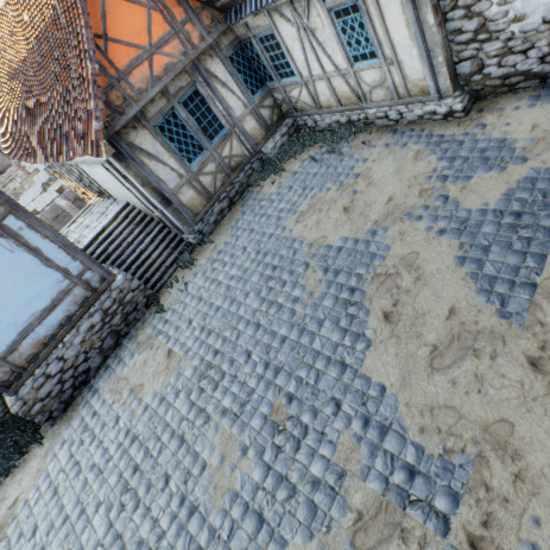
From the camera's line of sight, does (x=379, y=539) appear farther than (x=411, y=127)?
No

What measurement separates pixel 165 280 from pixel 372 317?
574 centimetres

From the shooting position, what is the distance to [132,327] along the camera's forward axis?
9.32m

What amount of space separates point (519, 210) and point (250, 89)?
24.6ft

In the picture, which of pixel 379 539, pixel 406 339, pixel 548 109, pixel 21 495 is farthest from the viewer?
pixel 21 495

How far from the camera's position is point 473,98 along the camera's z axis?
7.45 metres

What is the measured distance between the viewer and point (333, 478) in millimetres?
4900

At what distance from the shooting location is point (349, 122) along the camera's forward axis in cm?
947

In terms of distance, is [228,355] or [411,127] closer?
[228,355]

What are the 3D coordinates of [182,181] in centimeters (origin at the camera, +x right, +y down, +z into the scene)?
(-224, -234, 936)

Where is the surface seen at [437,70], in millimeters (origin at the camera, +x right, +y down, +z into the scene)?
(3315, -4162, 7181)

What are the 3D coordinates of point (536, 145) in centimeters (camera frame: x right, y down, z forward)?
(451, -224, 607)

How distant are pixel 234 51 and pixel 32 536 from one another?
10.8m

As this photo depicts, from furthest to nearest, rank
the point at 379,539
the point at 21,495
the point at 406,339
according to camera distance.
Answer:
the point at 21,495 > the point at 406,339 > the point at 379,539

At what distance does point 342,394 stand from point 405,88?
256 inches

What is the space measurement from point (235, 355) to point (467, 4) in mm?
7536

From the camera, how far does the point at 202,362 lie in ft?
24.2

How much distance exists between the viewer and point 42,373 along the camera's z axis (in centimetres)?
833

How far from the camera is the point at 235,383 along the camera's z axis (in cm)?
665

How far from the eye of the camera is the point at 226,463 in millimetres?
5862

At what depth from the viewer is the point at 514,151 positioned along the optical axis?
6.25m

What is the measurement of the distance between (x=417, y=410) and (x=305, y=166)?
666 cm

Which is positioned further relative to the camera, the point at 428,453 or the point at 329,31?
the point at 329,31
